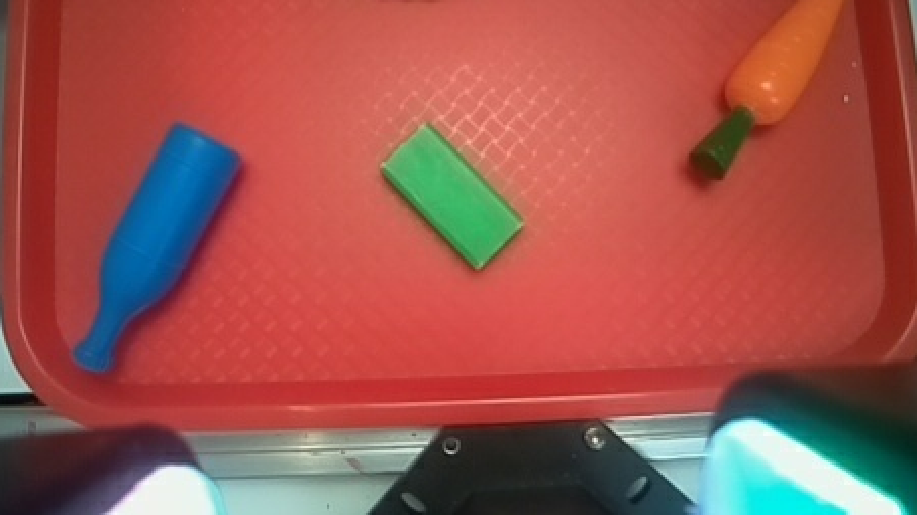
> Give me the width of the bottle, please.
3.2 cm
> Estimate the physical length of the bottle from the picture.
11.2 cm
